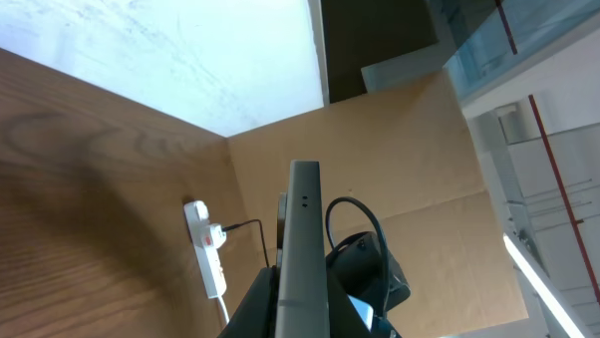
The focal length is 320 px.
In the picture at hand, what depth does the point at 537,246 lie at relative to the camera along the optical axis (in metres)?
2.946

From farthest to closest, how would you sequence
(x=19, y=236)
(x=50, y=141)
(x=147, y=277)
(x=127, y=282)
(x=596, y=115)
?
(x=596, y=115) > (x=147, y=277) > (x=127, y=282) > (x=50, y=141) > (x=19, y=236)

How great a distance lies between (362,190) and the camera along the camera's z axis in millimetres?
1063

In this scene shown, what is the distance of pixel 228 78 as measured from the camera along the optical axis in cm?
62.3

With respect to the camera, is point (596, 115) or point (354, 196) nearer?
point (354, 196)

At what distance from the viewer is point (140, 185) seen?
55.9 cm

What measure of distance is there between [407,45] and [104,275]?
1038 millimetres

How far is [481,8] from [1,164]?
3.635 metres

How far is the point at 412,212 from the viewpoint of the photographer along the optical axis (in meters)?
1.039

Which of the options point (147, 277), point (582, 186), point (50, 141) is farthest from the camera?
point (582, 186)

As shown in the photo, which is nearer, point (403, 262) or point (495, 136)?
point (403, 262)

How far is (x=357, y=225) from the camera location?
1058mm

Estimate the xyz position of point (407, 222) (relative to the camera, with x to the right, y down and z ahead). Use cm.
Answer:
(34.6, 17.4, 104.0)

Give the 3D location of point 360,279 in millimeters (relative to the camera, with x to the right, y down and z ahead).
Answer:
(52, 96, 280)

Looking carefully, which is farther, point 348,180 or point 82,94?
point 348,180

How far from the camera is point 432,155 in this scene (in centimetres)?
103.1

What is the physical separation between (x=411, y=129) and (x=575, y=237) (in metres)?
2.808

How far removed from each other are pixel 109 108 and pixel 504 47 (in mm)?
3319

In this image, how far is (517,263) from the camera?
3.062 m

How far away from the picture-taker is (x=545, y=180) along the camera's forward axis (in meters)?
2.868

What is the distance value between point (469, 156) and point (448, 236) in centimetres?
26.4

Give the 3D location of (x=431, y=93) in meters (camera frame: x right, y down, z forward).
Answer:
(0.421, -0.243, 1.037)

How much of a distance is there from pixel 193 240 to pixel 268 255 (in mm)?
466
